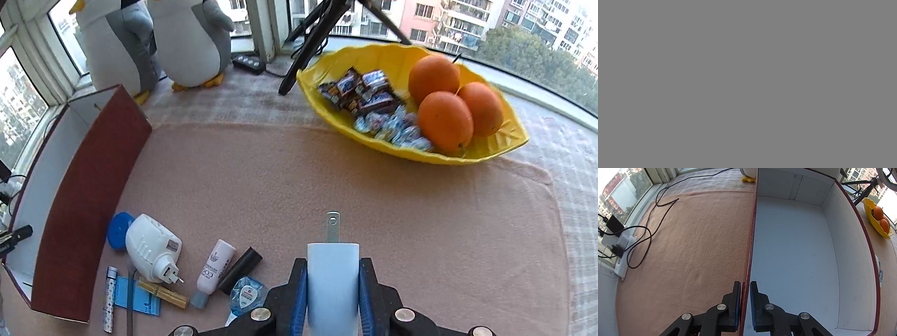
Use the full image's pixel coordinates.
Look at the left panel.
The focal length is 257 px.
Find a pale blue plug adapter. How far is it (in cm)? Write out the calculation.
Location: (332, 290)
Edge pixels: (308, 278), (358, 278)
Size in pixels = 358 − 308 = 50 px
True size ≈ 2.0 cm
Depth = focal length × true size ÷ size in pixels = 257 × 2.0 ÷ 50 = 10.3 cm
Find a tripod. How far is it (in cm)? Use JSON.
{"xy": [314, 35], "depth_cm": 28.5}
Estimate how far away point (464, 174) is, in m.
0.292
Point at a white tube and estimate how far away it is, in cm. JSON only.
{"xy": [215, 268], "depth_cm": 22.0}
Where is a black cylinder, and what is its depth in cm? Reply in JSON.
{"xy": [240, 270], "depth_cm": 22.5}
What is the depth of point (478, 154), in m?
0.284
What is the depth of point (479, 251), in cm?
24.8
